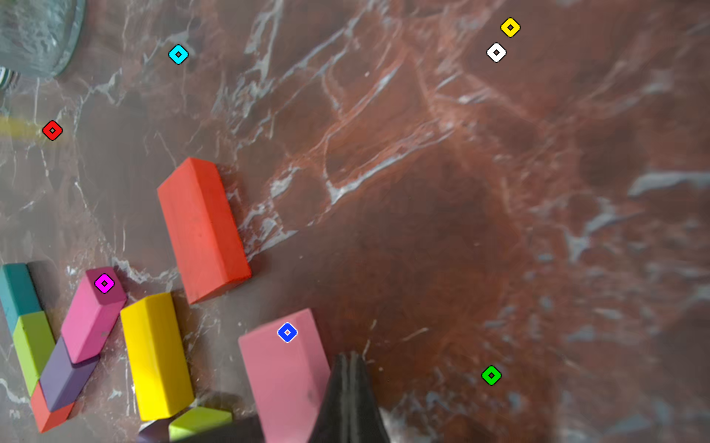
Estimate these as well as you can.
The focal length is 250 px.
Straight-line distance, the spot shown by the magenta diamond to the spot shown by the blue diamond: 156 mm.
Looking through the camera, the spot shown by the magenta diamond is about 166 mm away.
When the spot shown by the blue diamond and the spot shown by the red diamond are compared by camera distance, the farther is the spot shown by the red diamond.
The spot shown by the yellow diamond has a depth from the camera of 75 mm.
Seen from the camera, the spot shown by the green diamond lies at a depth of 78 mm.
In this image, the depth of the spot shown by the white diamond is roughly 77 mm.
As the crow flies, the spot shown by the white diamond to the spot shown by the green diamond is 94 mm.
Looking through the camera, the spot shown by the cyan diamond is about 143 mm away.
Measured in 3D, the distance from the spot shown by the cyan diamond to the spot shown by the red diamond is 181 mm.
